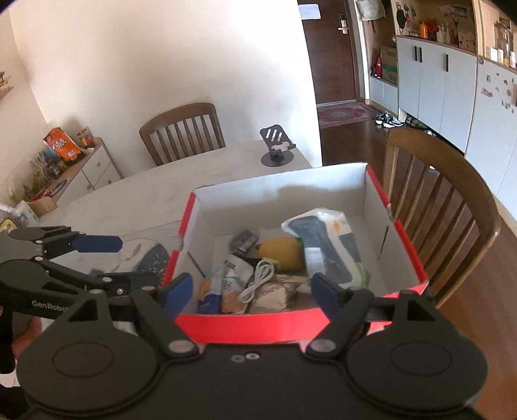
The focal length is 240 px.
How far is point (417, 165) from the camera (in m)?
1.607
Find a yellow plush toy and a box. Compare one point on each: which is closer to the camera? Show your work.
Yellow plush toy: at (284, 250), depth ~ 32.8 cm
Box: at (388, 54), depth ~ 173.9 cm
Compare the depths: 32.8 < 173.9
Closer: yellow plush toy
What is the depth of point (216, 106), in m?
1.212
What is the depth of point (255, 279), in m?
0.293
